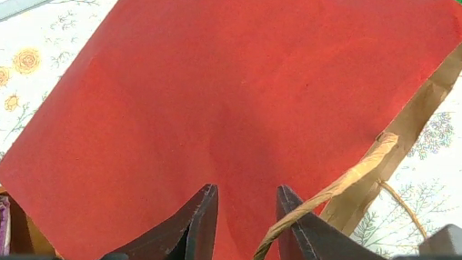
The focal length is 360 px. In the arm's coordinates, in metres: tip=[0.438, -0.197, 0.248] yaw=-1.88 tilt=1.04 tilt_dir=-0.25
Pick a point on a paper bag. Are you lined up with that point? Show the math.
Paper bag: pixel (258, 54)
Going straight down, the gripper lands at: (257, 195)
Error right in the picture ~ 0.000 m
Error up in the picture ~ 0.096 m
Picture right, in the arm's axes = (cos(yaw), sin(yaw)) = (cos(-1.88), sin(-1.88)) = (-0.304, -0.953)
Picture up, in the arm's axes = (-sin(yaw), cos(yaw)) = (0.953, -0.304)
Move = error right * picture right + error up * picture up = 0.000 * (-0.304, -0.953) + 0.096 * (0.953, -0.304) = (0.091, -0.029) m
Goal = tip + move = (0.438, -0.197) + (0.091, -0.029) = (0.529, -0.226) m
Length of the move = sqrt(0.091**2 + (-0.029)**2) = 0.096 m
Lined up (within 0.02 m)? 0.096 >= 0.02, so no
